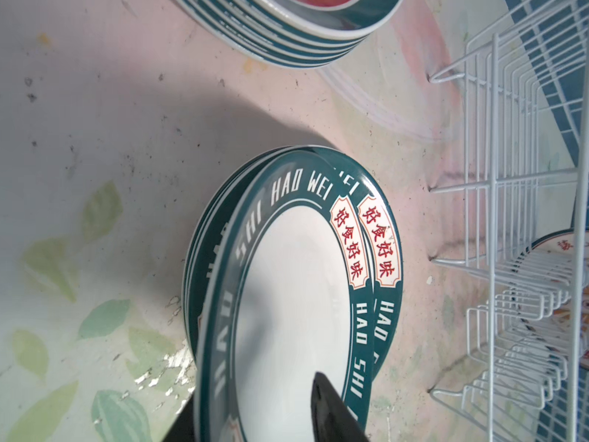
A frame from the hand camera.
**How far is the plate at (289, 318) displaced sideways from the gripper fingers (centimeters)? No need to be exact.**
right by 2 centimetres

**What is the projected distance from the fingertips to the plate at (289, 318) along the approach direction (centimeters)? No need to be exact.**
~6 centimetres

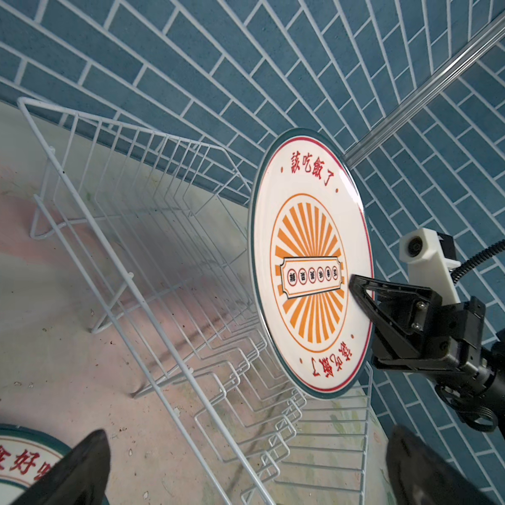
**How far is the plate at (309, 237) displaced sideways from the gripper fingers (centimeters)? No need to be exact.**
right by 5 centimetres

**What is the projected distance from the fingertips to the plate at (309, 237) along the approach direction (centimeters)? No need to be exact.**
~13 centimetres

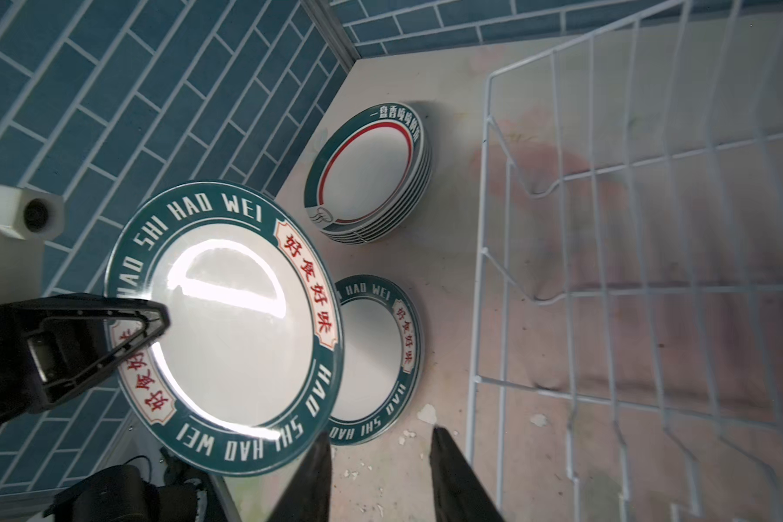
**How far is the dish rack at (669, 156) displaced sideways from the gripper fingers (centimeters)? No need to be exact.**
right by 27 centimetres

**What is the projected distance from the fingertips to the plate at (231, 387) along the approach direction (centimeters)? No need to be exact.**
~9 centimetres

